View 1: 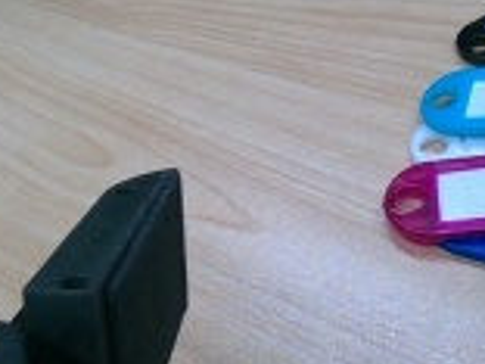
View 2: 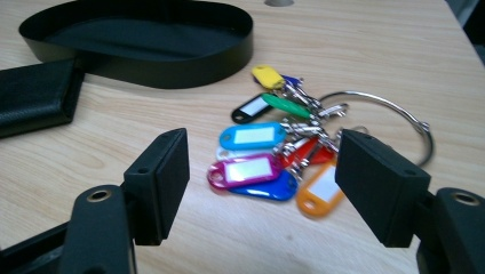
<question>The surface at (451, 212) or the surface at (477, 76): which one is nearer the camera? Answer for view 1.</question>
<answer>The surface at (451, 212) is closer to the camera.</answer>
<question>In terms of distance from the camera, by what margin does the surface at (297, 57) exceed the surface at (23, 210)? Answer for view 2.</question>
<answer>It's 0.124m farther away.</answer>
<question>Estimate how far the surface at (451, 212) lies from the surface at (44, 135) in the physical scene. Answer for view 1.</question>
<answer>I'd say 0.119m.</answer>
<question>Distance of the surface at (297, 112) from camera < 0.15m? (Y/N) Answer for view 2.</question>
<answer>N</answer>
